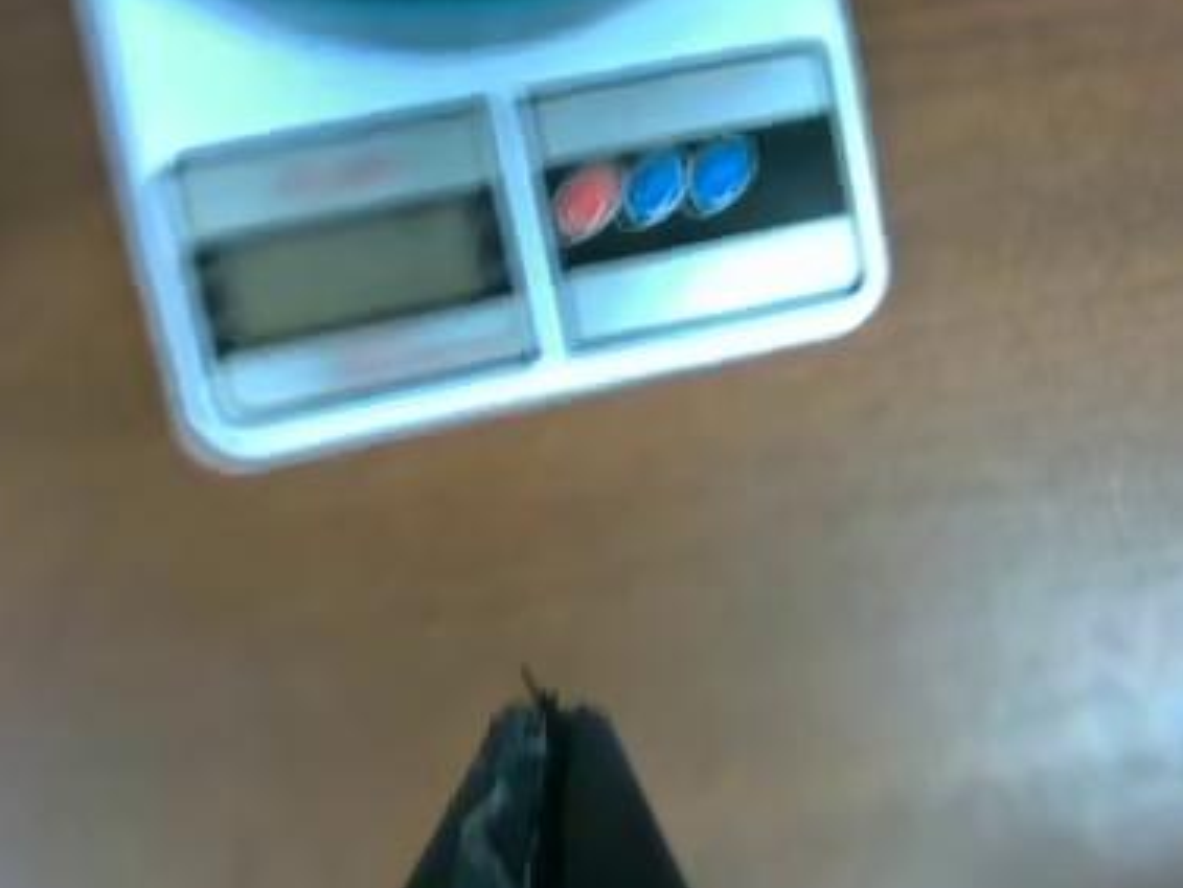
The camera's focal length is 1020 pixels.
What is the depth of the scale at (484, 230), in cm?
21.4
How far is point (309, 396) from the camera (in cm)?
21.2
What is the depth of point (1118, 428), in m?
0.25
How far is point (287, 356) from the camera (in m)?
0.21
